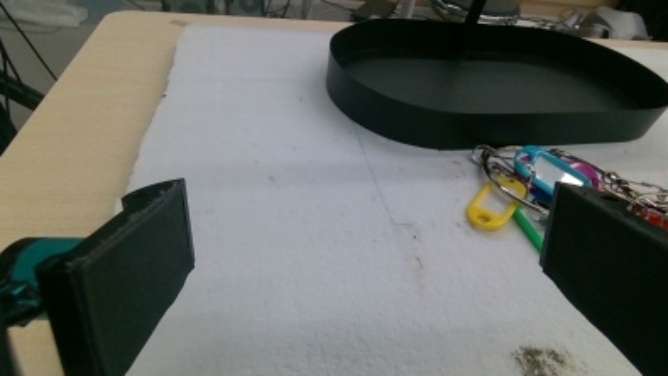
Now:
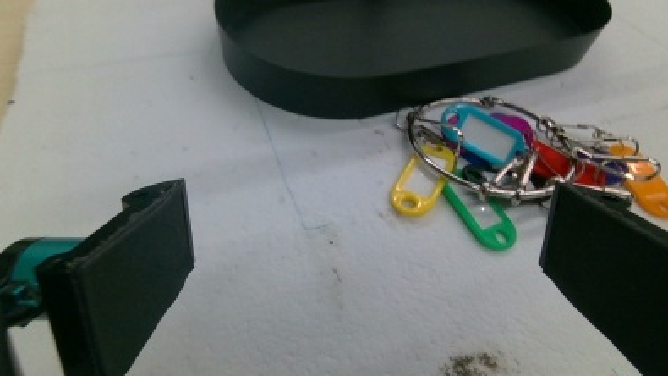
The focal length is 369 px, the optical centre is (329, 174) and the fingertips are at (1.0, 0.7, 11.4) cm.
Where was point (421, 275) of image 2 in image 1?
[494, 277]
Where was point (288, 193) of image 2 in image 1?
[378, 194]
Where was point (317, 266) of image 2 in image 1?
[402, 253]
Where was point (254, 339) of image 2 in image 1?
[348, 296]
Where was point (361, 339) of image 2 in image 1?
[440, 315]
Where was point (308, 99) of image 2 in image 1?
[399, 125]
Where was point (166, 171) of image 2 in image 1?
[279, 162]
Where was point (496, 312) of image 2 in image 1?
[563, 319]
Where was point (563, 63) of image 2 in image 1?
[626, 134]
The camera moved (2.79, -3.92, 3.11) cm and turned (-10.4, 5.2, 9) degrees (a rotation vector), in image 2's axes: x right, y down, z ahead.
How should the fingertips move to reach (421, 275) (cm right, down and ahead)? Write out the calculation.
Match in image 1: (494, 277)
Lens distortion: small
Corrected for the turn = (494, 277) rotated by (10.4, -5.2, -9) degrees = (460, 183)
Shift in y = 183 - 275 = -92 px
Pixels from centre = 183 - 174 = 9 px
Depth = (focal length * move down - pixels from centre * move ahead) / shift = (369 * (-3.92) - 9 * 3.11) / (-92) = (-1446.48 - 27.99) / (-92) = -1474.47 / (-92) = 16.0 cm
Right of the camera = (x - centre x) * depth / focal length = (421 - 329) * 16.0 / 369 = 4.0 cm
Down from the camera = (y - centre y) * depth / focal length = (275 - 174) * 16.0 / 369 = 4.4 cm
Offset = (right, down, depth) - fingertips = (4.0, 4.4, 16.0) - (1.0, 0.7, 11.4) = (3.0, 3.7, 4.6) cm
Between the fingers? no
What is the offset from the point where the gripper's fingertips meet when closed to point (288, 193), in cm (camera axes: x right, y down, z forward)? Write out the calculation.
Match in image 1: (378, 194)
Lens distortion: small
Corrected for the turn = (378, 194) rotated by (10.4, -5.2, -9) degrees = (342, 122)
Shift in y = 122 - 193 = -71 px
Pixels from centre = 122 - 174 = -52 px
Depth = (focal length * move down - pixels from centre * move ahead) / shift = (369 * (-3.92) - (-52) * 3.11) / (-71) = (-1446.48 - (-161.72)) / (-71) = -1284.76 / (-71) = 18.1 cm
Right of the camera = (x - centre x) * depth / focal length = (288 - 329) * 18.1 / 369 = -2.0 cm
Down from the camera = (y - centre y) * depth / focal length = (193 - 174) * 18.1 / 369 = 0.9 cm
Offset = (right, down, depth) - fingertips = (-2.0, 0.9, 18.1) - (1.0, 0.7, 11.4) = (-3.0, 0.2, 6.7) cm
Between the fingers? no
